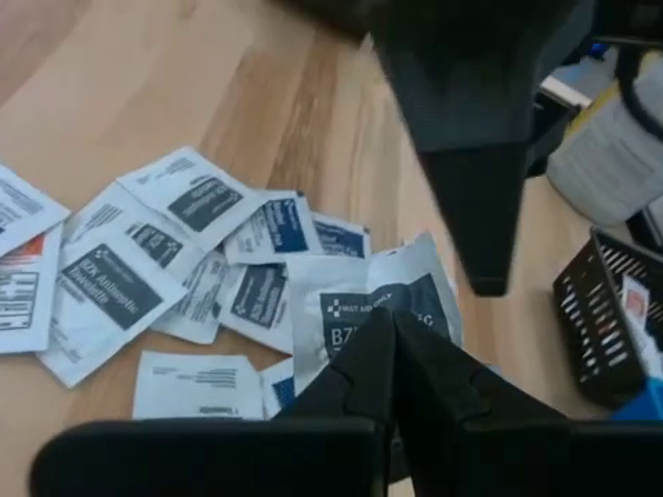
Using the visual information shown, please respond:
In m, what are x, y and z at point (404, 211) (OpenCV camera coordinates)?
(0.050, -0.025, 0.304)

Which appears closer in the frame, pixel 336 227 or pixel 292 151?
pixel 336 227

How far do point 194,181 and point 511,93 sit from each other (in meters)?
0.17

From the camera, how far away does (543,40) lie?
4.19 inches

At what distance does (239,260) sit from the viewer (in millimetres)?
221

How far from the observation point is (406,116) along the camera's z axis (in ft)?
0.38

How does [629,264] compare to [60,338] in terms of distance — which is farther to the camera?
[629,264]

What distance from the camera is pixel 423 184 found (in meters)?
0.33

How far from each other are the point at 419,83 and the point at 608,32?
0.09 meters

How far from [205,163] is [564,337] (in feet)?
0.85

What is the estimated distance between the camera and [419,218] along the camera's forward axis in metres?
0.31

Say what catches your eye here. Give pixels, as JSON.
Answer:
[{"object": "white packet", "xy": [373, 311]}]

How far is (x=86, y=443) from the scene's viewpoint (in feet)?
0.12

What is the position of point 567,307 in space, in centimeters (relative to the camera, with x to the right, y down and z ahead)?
(16.3, 4.1, 30.2)

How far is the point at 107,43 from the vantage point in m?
0.27

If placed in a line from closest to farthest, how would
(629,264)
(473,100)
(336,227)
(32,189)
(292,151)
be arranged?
(473,100) < (32,189) < (336,227) < (292,151) < (629,264)

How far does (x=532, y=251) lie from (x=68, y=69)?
331mm

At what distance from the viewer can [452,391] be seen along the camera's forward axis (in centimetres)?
6.6
